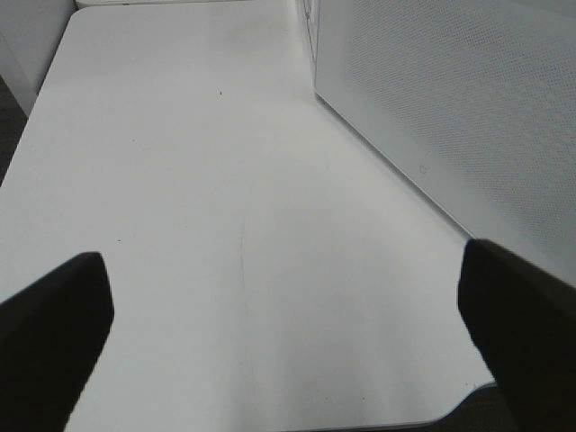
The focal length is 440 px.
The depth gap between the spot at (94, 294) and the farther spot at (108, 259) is 295 mm.
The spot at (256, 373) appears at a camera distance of 343 mm.
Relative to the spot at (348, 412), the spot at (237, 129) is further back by 187 mm.
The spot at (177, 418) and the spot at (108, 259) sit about 156 mm from each other.
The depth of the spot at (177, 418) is 325 mm.
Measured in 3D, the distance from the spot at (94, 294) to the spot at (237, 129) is 413 mm.
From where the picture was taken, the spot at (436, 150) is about 395 mm away.
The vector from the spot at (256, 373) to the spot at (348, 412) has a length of 74 mm.
